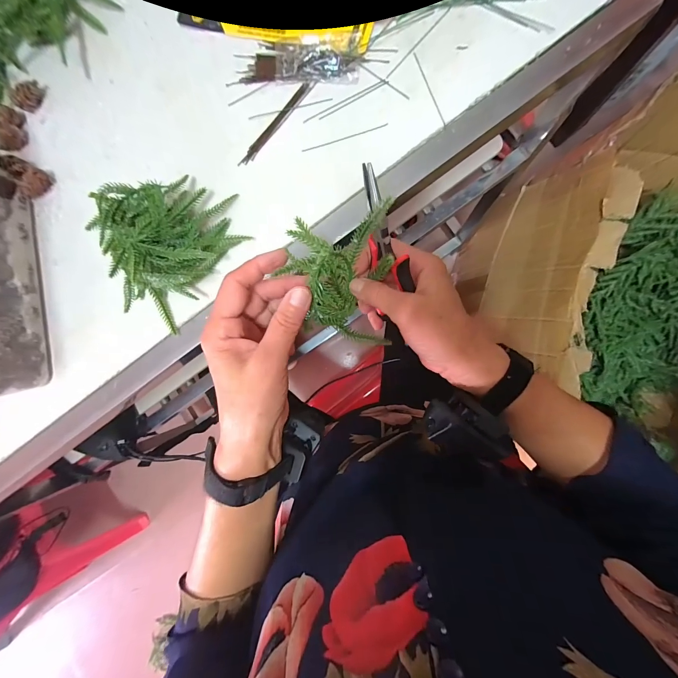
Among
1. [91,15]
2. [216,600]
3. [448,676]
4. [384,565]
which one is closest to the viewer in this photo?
[448,676]

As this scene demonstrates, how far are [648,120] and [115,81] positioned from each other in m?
1.056

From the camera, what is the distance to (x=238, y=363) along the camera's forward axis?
0.209 metres

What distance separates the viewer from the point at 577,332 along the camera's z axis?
0.550 m

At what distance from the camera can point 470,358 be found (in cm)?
21.8

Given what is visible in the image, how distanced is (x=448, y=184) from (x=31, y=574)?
1.368m

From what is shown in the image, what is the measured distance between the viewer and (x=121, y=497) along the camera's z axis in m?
1.268

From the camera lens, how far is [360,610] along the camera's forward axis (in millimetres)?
183

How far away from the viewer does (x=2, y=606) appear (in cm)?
76.5

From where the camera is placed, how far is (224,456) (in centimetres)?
21.9

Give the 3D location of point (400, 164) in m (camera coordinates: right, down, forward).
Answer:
(0.064, -0.180, 0.316)

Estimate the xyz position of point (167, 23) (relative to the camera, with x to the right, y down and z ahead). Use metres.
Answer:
(-0.195, -0.359, 0.348)

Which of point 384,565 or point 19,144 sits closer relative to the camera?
point 384,565

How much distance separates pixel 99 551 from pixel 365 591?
1261 millimetres

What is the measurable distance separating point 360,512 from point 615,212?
655 millimetres

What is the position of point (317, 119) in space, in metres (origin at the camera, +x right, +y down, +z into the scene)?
(-0.023, -0.236, 0.329)

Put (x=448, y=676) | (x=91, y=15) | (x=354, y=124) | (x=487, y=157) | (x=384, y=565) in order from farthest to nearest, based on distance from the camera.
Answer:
(x=487, y=157) > (x=91, y=15) > (x=354, y=124) > (x=384, y=565) > (x=448, y=676)

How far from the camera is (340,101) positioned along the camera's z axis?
1.069 feet

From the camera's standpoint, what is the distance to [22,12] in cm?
33.7

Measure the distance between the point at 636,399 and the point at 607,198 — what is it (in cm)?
65.0

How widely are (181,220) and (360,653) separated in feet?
1.214

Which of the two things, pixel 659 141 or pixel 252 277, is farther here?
pixel 659 141
